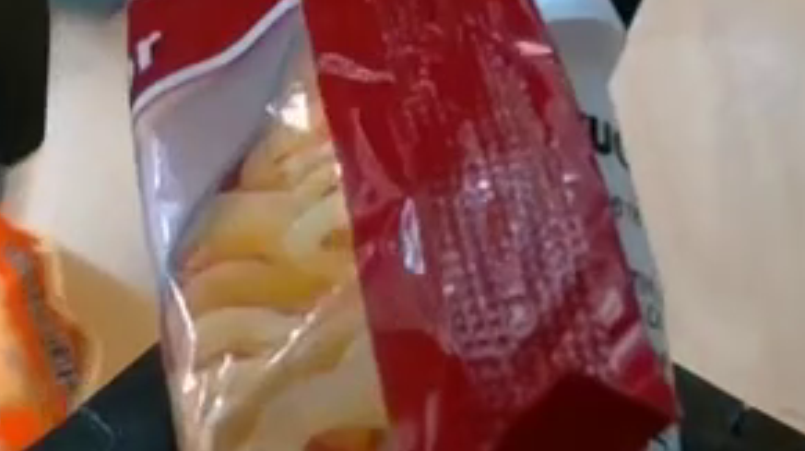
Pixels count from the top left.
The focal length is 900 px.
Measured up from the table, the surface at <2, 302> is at 7.6 cm.
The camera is 25.7 cm above the table.
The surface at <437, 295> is 20.8 cm above the table.
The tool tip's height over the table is 16.7 cm.
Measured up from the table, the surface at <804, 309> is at 0.0 cm.
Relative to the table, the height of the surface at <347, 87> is 21.3 cm.
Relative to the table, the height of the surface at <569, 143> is 20.7 cm.
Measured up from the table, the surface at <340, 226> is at 21.1 cm.
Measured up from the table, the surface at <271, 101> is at 21.4 cm.
